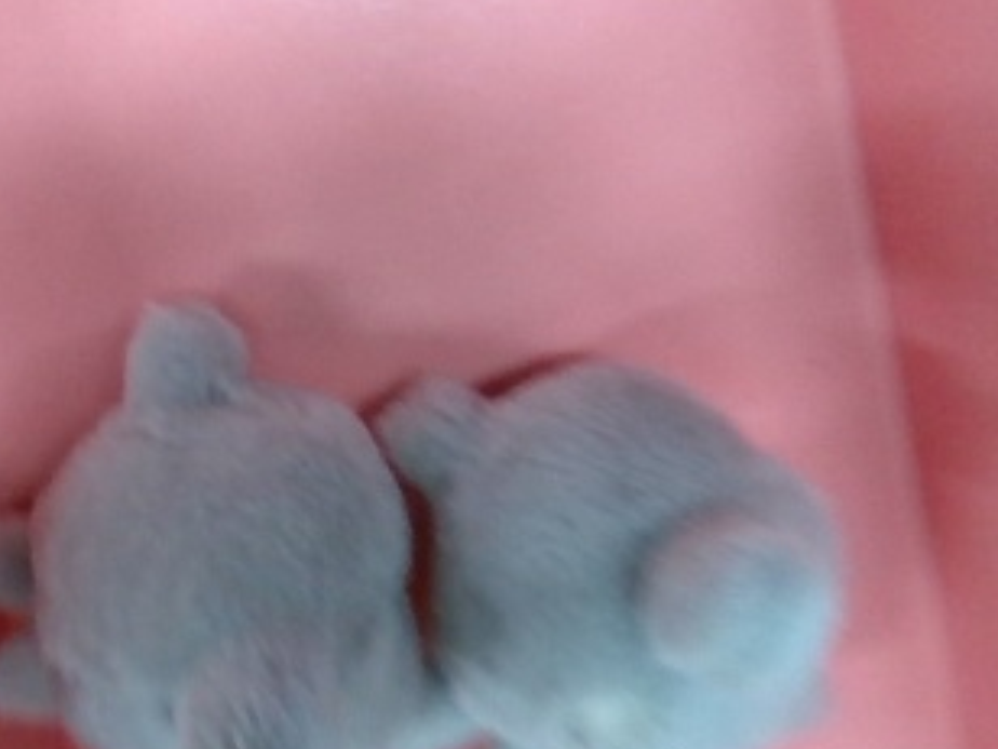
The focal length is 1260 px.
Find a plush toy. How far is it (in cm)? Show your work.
Location: (636, 569)
Opposite edges: (437, 615), (827, 517)
Span in the image = √((827 − 437)² + (615 − 517)²) = 402 px
Physical span ≈ 7.9 cm
Distance = focal length × physical span ÷ span in the image = 1260 × 7.9 ÷ 402 = 24.8 cm
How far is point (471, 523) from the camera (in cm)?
25.2
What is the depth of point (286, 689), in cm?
22.0
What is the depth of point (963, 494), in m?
0.271
